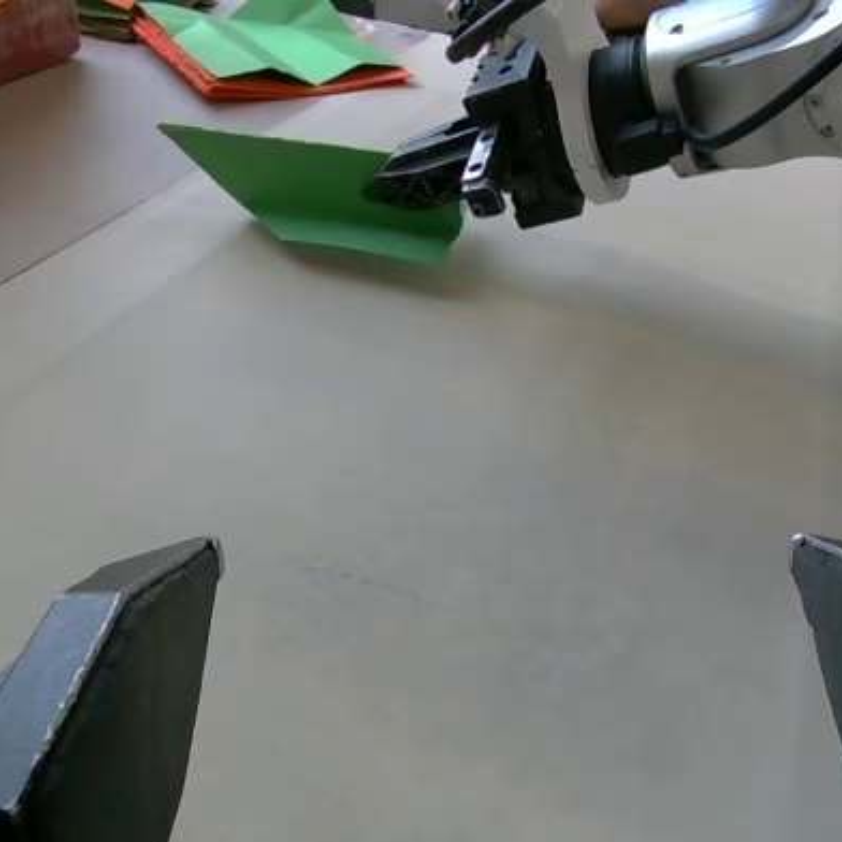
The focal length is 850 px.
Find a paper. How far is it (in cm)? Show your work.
Pixel: (301, 187)
Opposite edges: (301, 241), (316, 146)
Size in pixels = √((316 - 301)² + (241 - 146)²) = 96 px
Real size ≈ 4.2 cm
Depth = focal length · real size / size in pixels = 850 · 4.2 / 96 = 37.2 cm
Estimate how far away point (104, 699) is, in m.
0.067
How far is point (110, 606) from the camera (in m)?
0.074
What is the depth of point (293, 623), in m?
0.235
